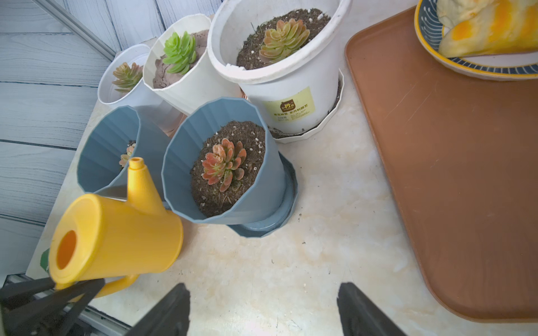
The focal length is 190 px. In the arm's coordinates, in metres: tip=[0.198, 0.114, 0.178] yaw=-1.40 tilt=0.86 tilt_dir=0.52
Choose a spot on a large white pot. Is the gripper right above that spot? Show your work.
Large white pot: at (326, 87)
Where the gripper would land: (315, 264)
Error right in the picture ≈ 0.039 m
Error up in the picture ≈ 0.199 m
Picture right, in the arm's axes = (cos(yaw), sin(yaw)) = (cos(-1.40), sin(-1.40)) = (0.170, -0.985)
Picture up, in the arm's axes = (-sin(yaw), cos(yaw)) = (0.985, 0.170)
Move = error right × picture right + error up × picture up = 0.039 × (0.170, -0.985) + 0.199 × (0.985, 0.170) = (0.203, -0.005) m
New position = tip + move = (0.198, 0.114) + (0.203, -0.005) = (0.401, 0.109) m
Length of the move = √(0.203² + (-0.005)²) = 0.203 m
Lined up (within 0.02 m)? 0.203 ≥ 0.02, so no
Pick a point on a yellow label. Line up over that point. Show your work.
Yellow label: at (291, 107)
Where the gripper would land: (315, 264)
Error right in the picture ≈ -0.006 m
Error up in the picture ≈ 0.179 m
Picture right, in the arm's axes = (cos(yaw), sin(yaw)) = (cos(-1.40), sin(-1.40)) = (0.170, -0.985)
Picture up, in the arm's axes = (-sin(yaw), cos(yaw)) = (0.985, 0.170)
Move = error right × picture right + error up × picture up = -0.006 × (0.170, -0.985) + 0.179 × (0.985, 0.170) = (0.175, 0.036) m
New position = tip + move = (0.198, 0.114) + (0.175, 0.036) = (0.373, 0.150) m
Length of the move = √(0.175² + 0.036²) = 0.179 m
Lined up already (within 0.02 m)? 0.179 ≥ 0.02, so no
